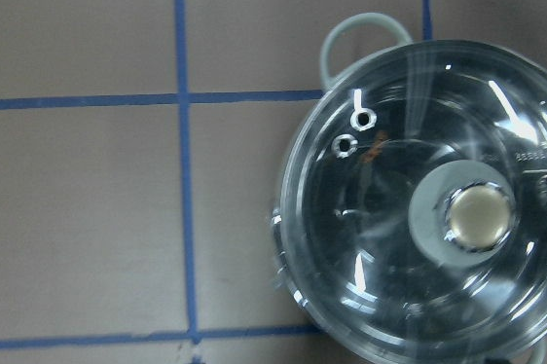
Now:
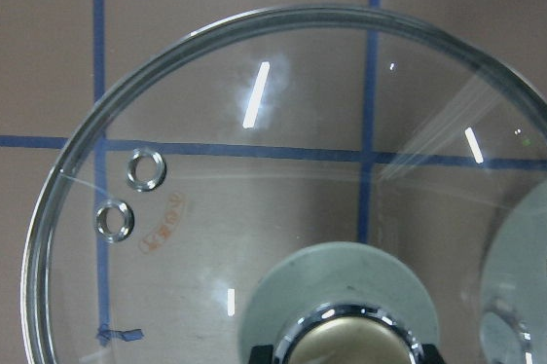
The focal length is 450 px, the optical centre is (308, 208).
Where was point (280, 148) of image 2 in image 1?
[100, 98]
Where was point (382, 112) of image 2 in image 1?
[188, 59]
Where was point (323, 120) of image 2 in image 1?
[136, 70]
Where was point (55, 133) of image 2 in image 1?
out of view
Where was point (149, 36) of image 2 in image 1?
out of view
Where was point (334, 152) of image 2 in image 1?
[149, 98]
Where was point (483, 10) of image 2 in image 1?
out of view
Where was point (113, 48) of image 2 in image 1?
out of view
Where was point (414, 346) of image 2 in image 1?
moved
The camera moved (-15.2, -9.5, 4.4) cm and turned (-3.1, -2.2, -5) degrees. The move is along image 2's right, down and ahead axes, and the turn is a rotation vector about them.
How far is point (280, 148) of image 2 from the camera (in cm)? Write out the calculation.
Same point in image 1: (100, 98)
Lens distortion: small
With the camera's turn undone = (100, 98) rotated by (3.1, 2.2, 5) degrees = (129, 57)
Parallax in x = 129 - 280 = -151 px
Pixels from centre = 129 - 308 = -179 px
Depth = (focal length × move right - pixels from centre × move ahead) / parallax = (450 × (-15.2) - (-179) × 4.4) / (-151) = (-6840 - (-787.6)) / (-151) = -6052.4 / (-151) = 40.1 cm
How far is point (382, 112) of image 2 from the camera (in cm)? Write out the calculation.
Same point in image 1: (188, 59)
Lens distortion: small
With the camera's turn undone = (188, 59) rotated by (3.1, 2.2, 5) degrees = (219, 24)
Parallax in x = 219 - 382 = -163 px
Pixels from centre = 219 - 308 = -89 px
Depth = (focal length × move right - pixels from centre × move ahead) / parallax = (450 × (-15.2) - (-89) × 4.4) / (-163) = (-6840 - (-391.6)) / (-163) = -6448.4 / (-163) = 39.6 cm
